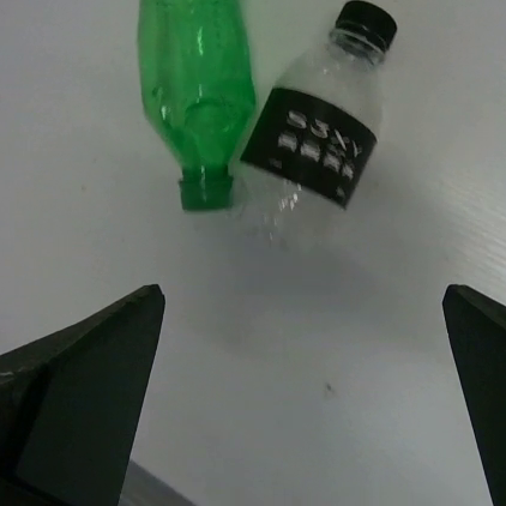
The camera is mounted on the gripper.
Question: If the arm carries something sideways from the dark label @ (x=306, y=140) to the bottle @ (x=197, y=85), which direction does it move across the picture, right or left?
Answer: left

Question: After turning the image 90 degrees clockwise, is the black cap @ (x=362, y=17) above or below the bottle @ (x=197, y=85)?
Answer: below

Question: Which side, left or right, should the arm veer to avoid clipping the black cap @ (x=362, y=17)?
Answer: left

